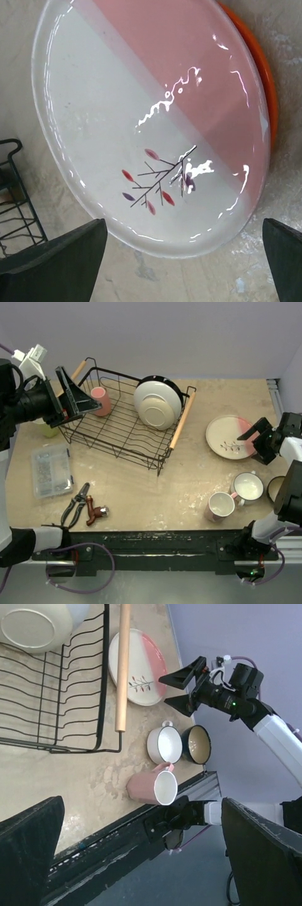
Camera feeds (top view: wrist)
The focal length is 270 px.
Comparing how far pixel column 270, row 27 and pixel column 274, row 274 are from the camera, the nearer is pixel column 274, row 274.
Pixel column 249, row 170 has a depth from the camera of 0.15m.
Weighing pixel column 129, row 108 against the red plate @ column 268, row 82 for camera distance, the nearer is the red plate @ column 268, row 82.
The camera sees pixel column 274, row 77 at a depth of 0.15m.
